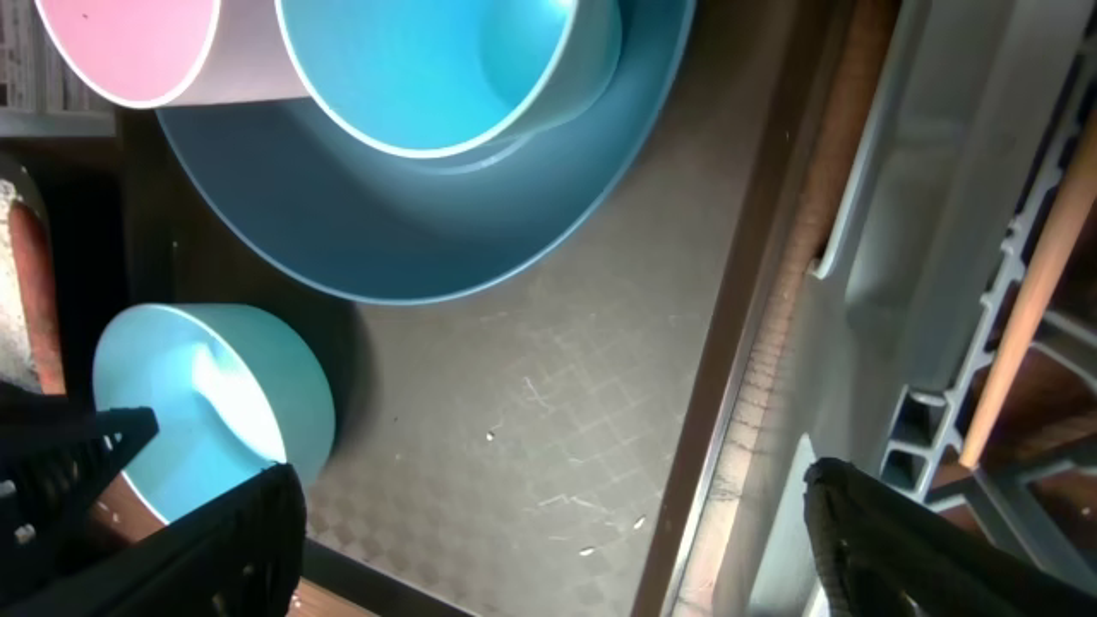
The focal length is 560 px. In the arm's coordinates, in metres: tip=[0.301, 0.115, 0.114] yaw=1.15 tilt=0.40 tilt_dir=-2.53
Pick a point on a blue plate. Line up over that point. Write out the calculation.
Blue plate: pixel (395, 230)
Where the gripper would land: (657, 328)
Gap right in the image ~ -0.102 m
Gap up in the image ~ 0.034 m
Image right, in the arm's axes = (cos(yaw), sin(yaw)) = (cos(1.15), sin(1.15)) = (0.408, 0.913)
Image up, in the arm's axes = (-sin(yaw), cos(yaw)) = (-0.913, 0.408)
Move = gap right * image right + gap up * image up = -0.102 * (0.408, 0.913) + 0.034 * (-0.913, 0.408) = (-0.073, -0.079) m
New position = tip + move = (0.301, 0.115) + (-0.073, -0.079) = (0.228, 0.036) m
Distance to move = sqrt((-0.073)**2 + (-0.079)**2) = 0.108 m
Lined up to begin with (within 0.02 m)? 0.108 >= 0.02, so no
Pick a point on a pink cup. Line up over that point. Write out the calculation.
Pink cup: pixel (161, 52)
Where the gripper would land: (657, 328)
Gap right in the image ~ -0.137 m
Gap up in the image ~ 0.091 m
Image right, in the arm's axes = (cos(yaw), sin(yaw)) = (cos(1.15), sin(1.15)) = (0.408, 0.913)
Image up, in the arm's axes = (-sin(yaw), cos(yaw)) = (-0.913, 0.408)
Move = gap right * image right + gap up * image up = -0.137 * (0.408, 0.913) + 0.091 * (-0.913, 0.408) = (-0.139, -0.088) m
New position = tip + move = (0.301, 0.115) + (-0.139, -0.088) = (0.162, 0.027) m
Distance to move = sqrt((-0.139)**2 + (-0.088)**2) = 0.165 m
Lined up to begin with (within 0.02 m)? 0.165 >= 0.02, so no
